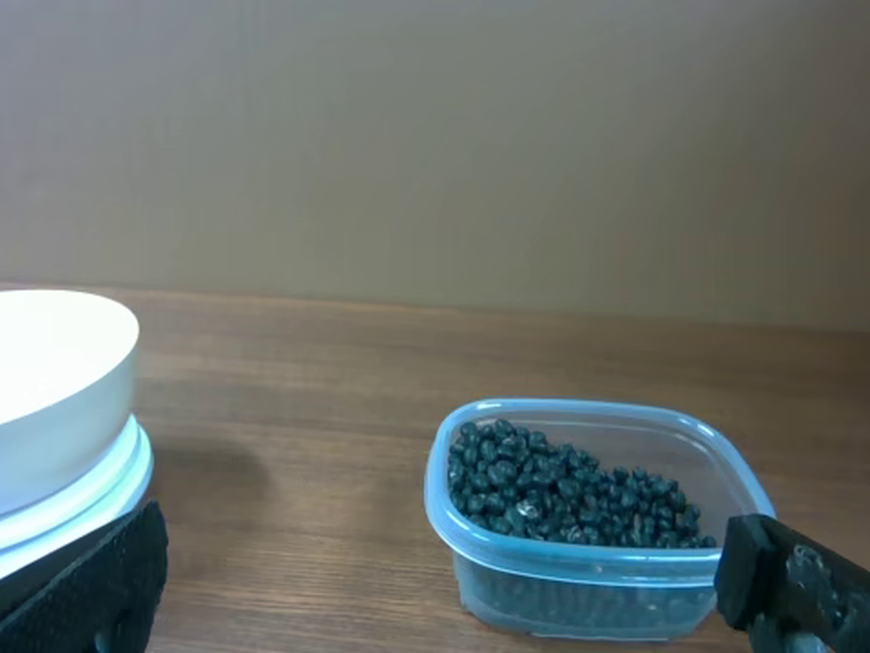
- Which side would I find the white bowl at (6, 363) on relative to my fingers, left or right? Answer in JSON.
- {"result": "left"}
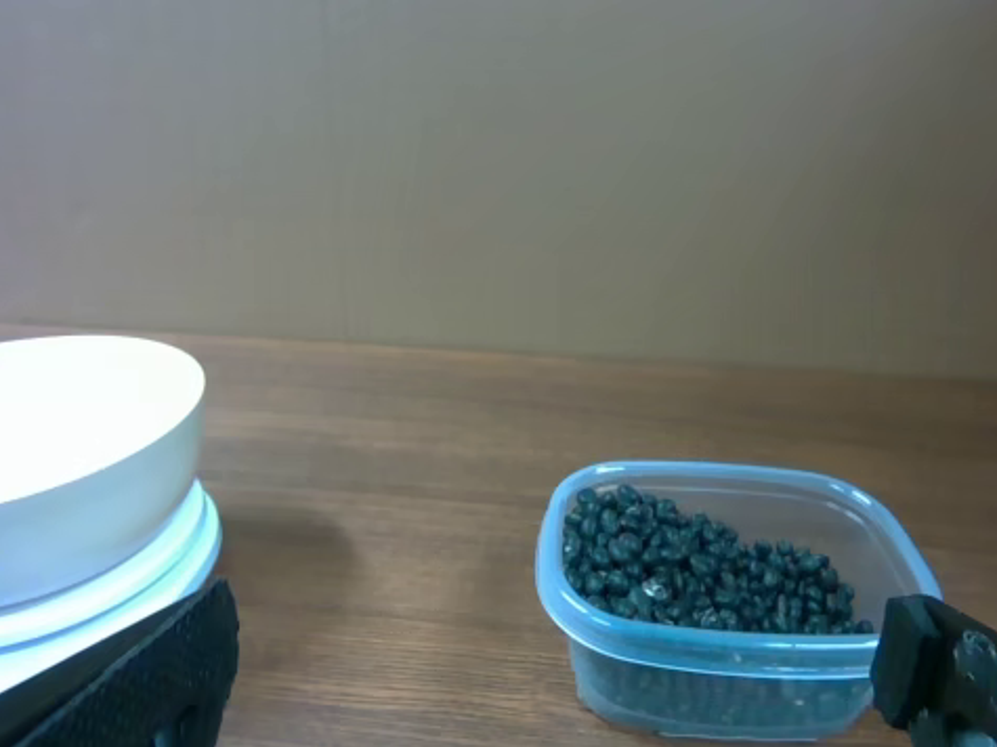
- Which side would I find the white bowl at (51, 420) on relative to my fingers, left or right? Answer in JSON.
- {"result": "left"}
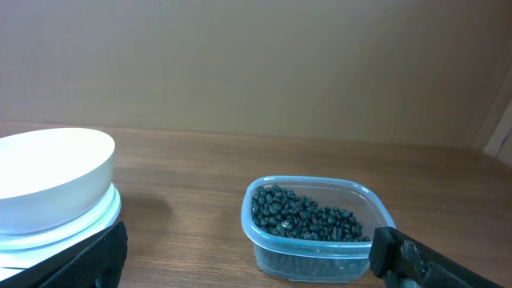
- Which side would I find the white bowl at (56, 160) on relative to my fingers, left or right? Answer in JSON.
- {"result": "left"}
